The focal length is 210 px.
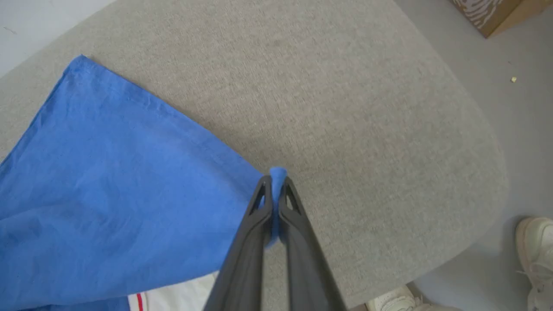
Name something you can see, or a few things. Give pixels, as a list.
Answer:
- floor [519,108]

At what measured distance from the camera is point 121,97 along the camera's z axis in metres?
0.241

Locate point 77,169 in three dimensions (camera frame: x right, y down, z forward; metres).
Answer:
(-0.215, 0.017, 0.224)

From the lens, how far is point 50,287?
19.1 cm

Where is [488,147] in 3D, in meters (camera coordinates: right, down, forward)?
(0.193, -0.006, 0.185)

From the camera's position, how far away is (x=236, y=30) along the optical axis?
0.842 feet

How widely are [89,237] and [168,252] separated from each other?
8.4 cm

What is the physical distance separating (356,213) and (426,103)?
12.5 centimetres

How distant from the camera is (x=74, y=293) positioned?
0.188 m

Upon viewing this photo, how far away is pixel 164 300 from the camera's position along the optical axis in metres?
0.191

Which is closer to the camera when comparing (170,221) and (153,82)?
(170,221)

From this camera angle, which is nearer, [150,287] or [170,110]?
[150,287]

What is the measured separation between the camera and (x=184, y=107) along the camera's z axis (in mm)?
232

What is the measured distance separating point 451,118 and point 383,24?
0.123 metres

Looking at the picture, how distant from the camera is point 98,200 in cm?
21.0

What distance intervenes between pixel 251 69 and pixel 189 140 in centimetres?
10.2

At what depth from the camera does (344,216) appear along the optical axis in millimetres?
186

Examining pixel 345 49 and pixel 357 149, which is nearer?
pixel 357 149
